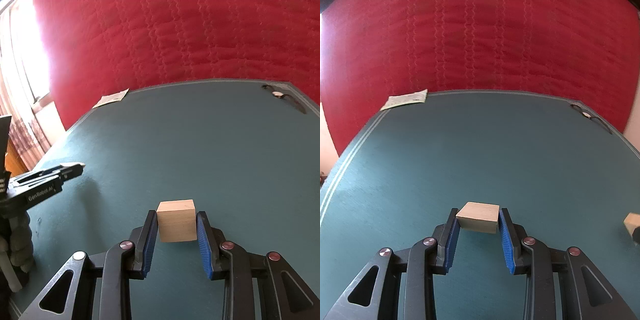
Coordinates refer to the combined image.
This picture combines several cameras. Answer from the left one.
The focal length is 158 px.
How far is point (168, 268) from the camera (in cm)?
11.8
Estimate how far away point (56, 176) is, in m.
0.139
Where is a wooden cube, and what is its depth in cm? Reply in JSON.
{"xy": [176, 220], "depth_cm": 11.3}
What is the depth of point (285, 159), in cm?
17.4
